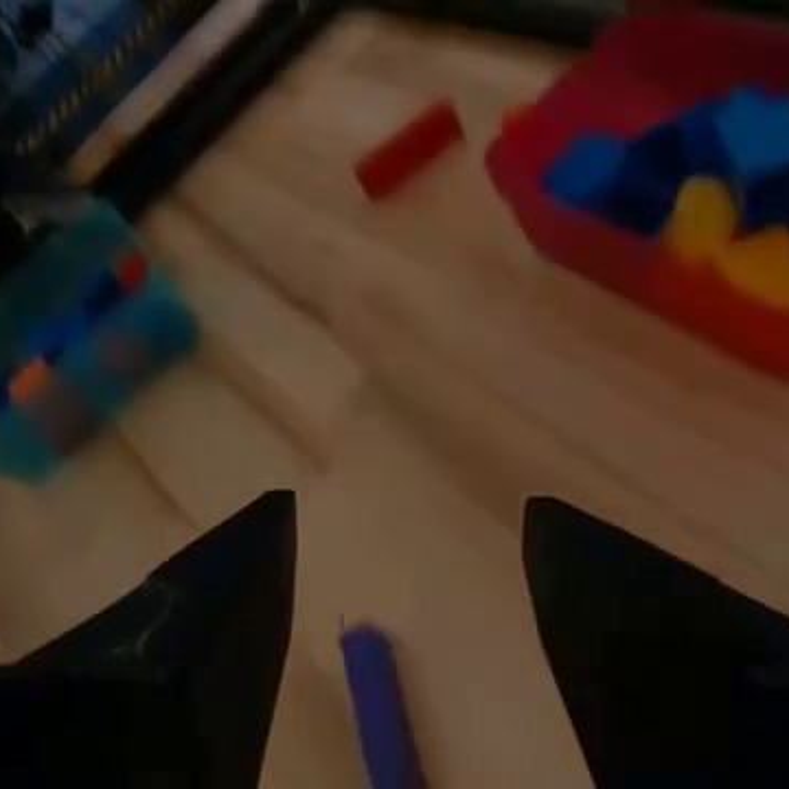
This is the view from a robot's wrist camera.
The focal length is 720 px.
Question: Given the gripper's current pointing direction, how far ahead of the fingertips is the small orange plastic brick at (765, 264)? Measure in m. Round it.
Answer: 0.21 m.

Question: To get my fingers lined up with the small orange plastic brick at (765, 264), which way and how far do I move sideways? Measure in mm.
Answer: Right 165 mm.

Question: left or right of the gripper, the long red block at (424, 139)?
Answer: Right.

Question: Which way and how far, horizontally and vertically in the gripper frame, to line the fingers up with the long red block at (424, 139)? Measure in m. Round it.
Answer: Right 0.04 m, up 0.05 m.

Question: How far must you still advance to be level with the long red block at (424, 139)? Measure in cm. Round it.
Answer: 41 cm.

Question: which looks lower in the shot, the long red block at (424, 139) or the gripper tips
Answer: The gripper tips.

